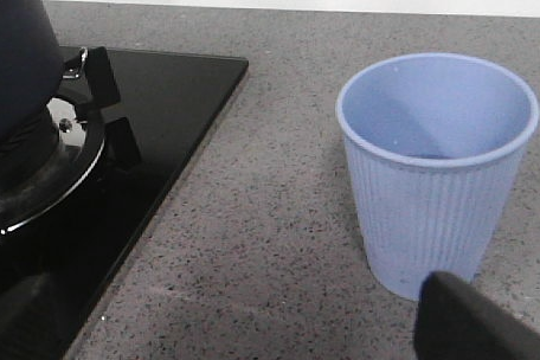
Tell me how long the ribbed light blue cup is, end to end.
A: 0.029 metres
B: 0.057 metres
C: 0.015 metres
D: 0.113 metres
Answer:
D: 0.113 metres
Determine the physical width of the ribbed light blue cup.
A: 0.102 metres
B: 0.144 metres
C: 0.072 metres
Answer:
C: 0.072 metres
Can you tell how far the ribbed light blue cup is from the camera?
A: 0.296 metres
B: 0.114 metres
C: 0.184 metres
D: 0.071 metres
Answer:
A: 0.296 metres
